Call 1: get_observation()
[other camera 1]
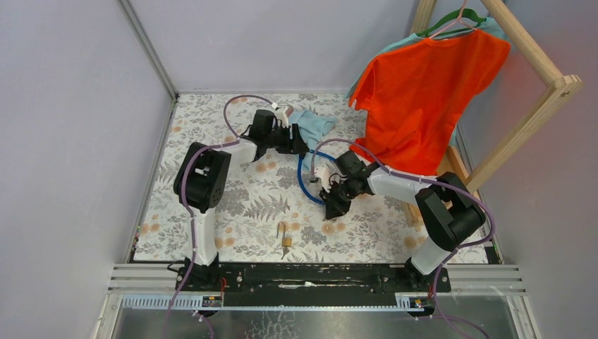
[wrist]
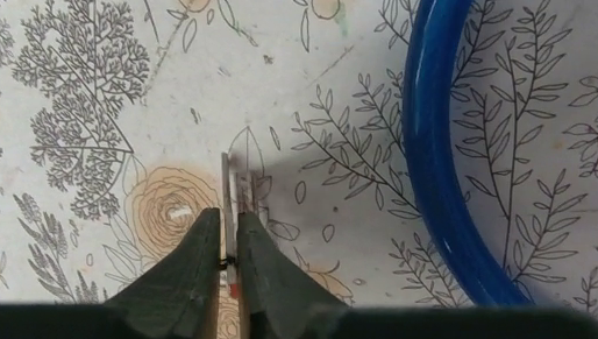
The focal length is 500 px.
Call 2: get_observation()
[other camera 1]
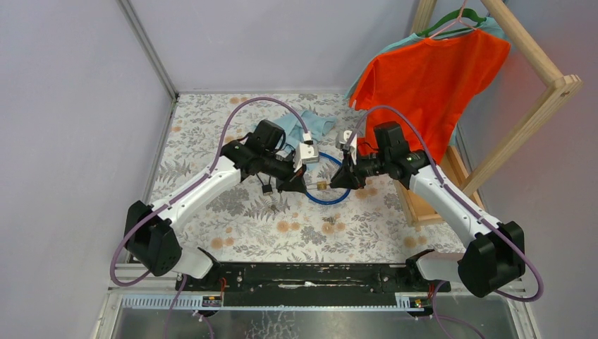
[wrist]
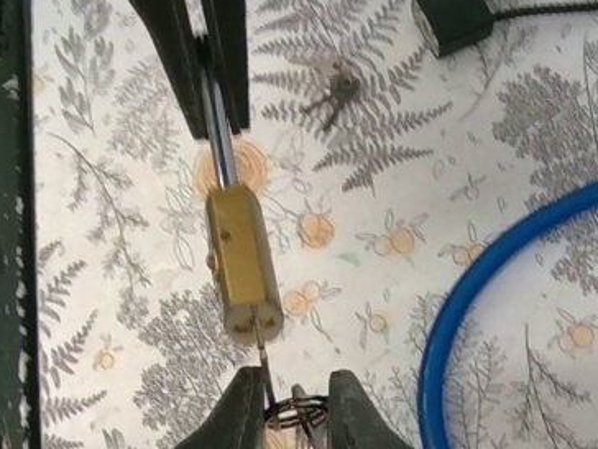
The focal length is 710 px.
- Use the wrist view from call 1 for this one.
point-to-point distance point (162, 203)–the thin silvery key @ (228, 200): 2.9 cm.
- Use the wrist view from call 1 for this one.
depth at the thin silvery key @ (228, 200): 16.4 cm.
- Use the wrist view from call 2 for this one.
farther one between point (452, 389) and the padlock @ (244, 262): Point (452, 389).
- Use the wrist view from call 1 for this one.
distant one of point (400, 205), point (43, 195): Point (43, 195).
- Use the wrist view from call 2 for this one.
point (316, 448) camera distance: 32.2 cm.
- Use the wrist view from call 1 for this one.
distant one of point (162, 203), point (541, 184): Point (162, 203).
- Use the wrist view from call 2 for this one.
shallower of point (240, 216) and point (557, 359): Point (240, 216).
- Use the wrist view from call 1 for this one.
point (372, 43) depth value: 14.4 cm.
